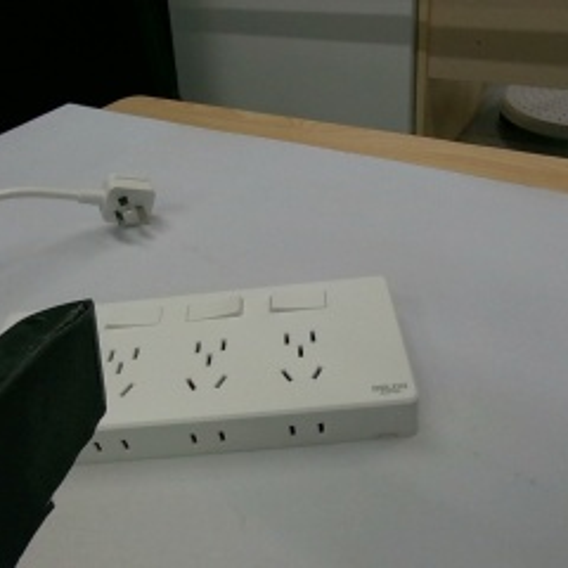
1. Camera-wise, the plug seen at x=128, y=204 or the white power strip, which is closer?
the white power strip
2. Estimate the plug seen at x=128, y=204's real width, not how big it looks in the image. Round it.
4 centimetres
